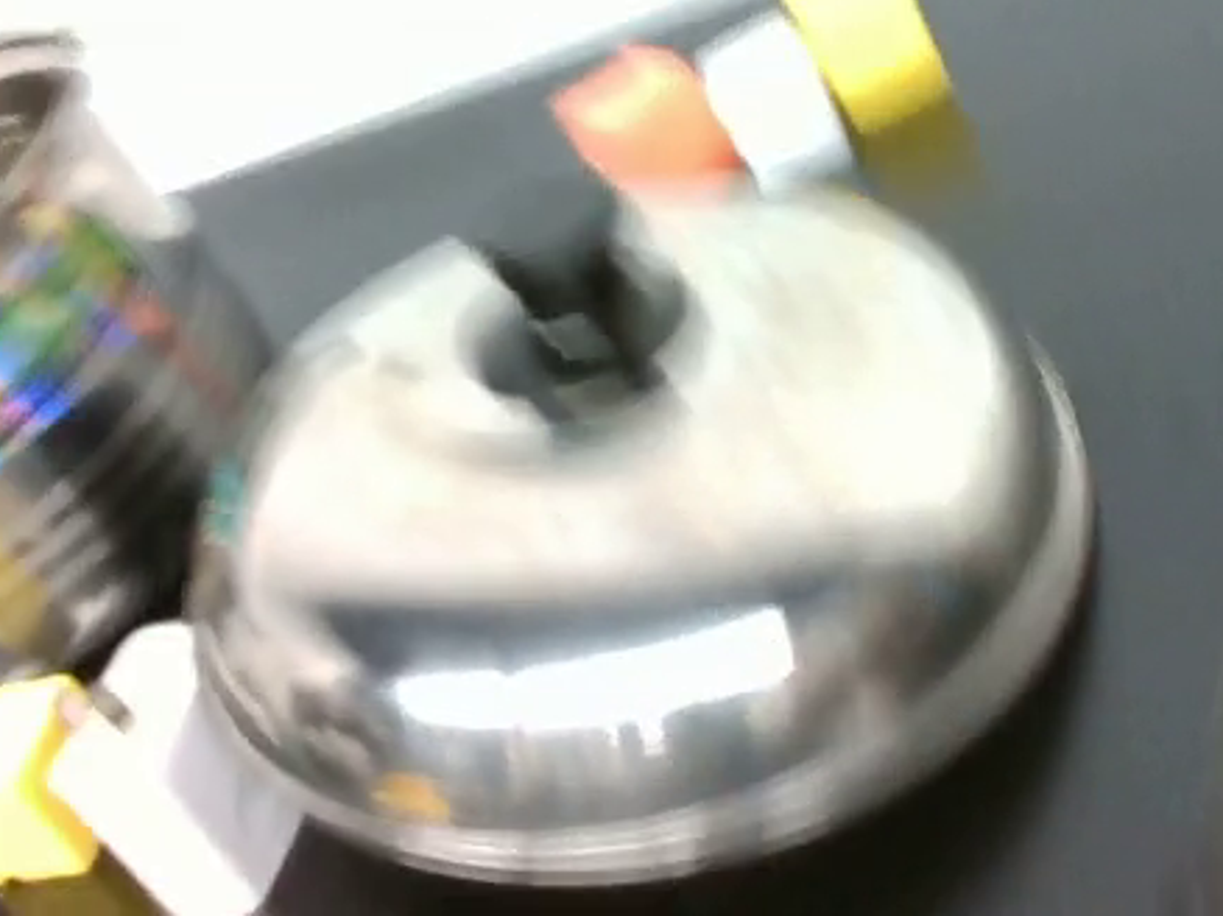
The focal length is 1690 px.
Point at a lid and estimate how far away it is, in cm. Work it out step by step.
Location: (657, 523)
Edges: (262, 759), (995, 319)
Size in the image = √((995 − 262)² + (759 − 319)²) = 855 px
True size ≈ 18.9 cm
Distance from the camera = focal length × true size ÷ size in the image = 1690 × 18.9 ÷ 855 = 37.4 cm
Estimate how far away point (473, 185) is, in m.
0.65
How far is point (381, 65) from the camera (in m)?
0.75
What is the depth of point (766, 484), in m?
0.35
